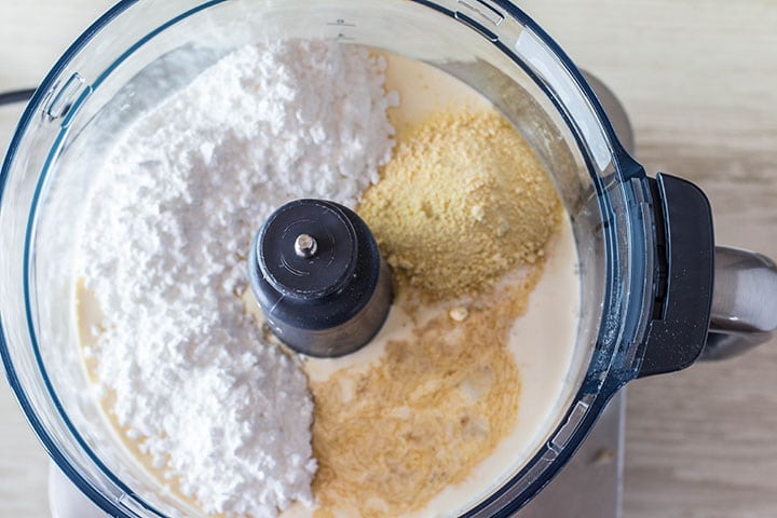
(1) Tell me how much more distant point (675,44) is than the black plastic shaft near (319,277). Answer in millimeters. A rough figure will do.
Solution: That's about 141 mm.
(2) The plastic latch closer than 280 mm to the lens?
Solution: No
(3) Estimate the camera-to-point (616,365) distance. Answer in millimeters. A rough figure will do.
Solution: Roughly 419 mm from the viewpoint.
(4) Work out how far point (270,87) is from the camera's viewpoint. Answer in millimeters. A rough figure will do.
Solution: The camera is 453 mm from point (270,87).
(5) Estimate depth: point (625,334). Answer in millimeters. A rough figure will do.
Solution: It's roughly 423 mm from the lens.
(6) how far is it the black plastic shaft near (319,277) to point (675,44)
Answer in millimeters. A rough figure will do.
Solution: Roughly 228 mm.
